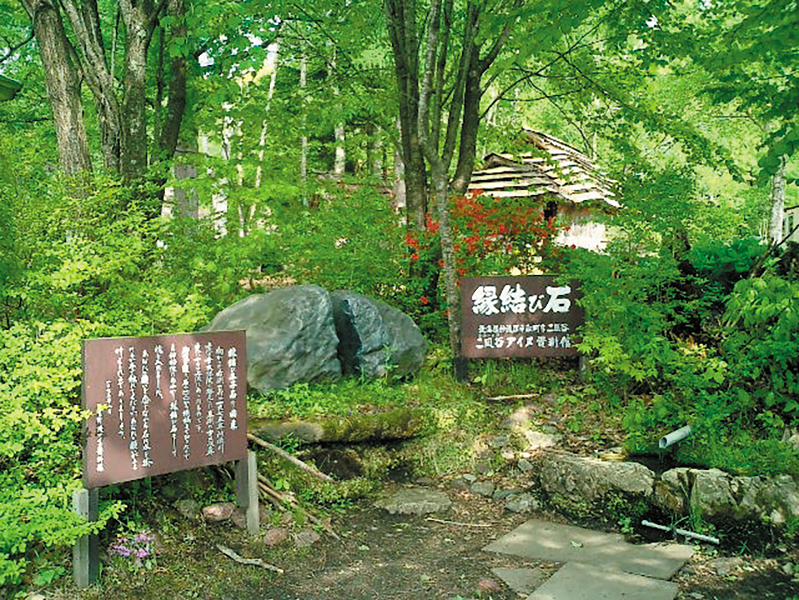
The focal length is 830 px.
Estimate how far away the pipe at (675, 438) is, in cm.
539.9
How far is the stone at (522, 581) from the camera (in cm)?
395.9
